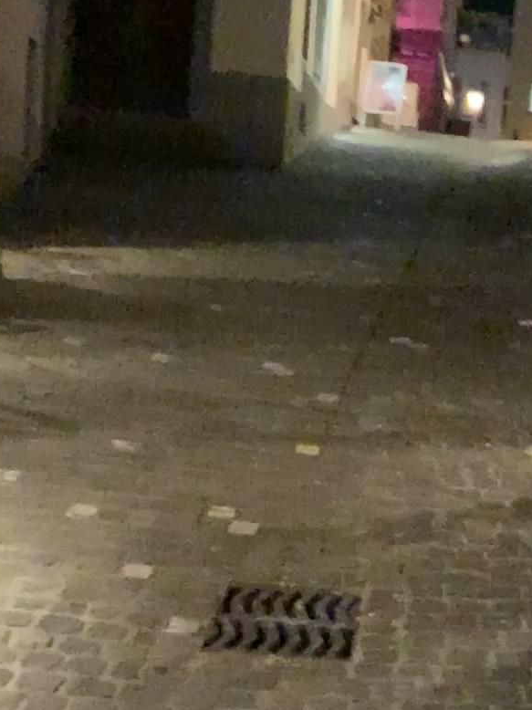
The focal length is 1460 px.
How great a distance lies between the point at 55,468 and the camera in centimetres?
472

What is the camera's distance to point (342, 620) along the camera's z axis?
3.68 meters

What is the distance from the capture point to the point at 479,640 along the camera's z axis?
3552 mm

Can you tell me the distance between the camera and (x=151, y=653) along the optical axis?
343cm
